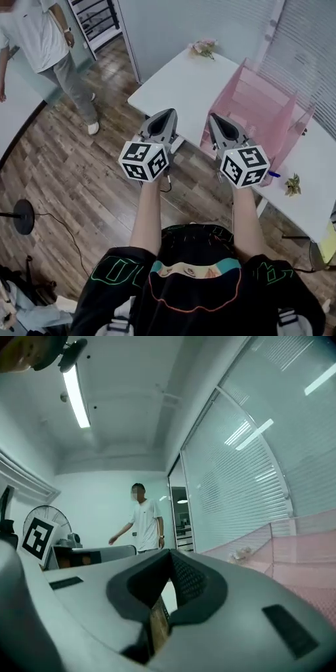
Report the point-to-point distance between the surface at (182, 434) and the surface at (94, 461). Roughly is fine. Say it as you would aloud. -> Two hundred nineteen centimetres
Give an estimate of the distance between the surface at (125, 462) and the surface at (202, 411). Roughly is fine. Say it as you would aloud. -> Two hundred one centimetres
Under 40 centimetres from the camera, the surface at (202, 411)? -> No
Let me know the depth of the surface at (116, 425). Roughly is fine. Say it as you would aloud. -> One hundred seventy-six centimetres
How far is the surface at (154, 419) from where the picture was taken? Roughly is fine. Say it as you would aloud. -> One hundred seventy-two centimetres
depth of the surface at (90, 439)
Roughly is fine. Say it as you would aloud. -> One hundred seventy-four centimetres
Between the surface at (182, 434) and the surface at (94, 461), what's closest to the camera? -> The surface at (182, 434)
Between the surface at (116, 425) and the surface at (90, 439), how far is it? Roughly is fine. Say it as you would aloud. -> Seventy centimetres
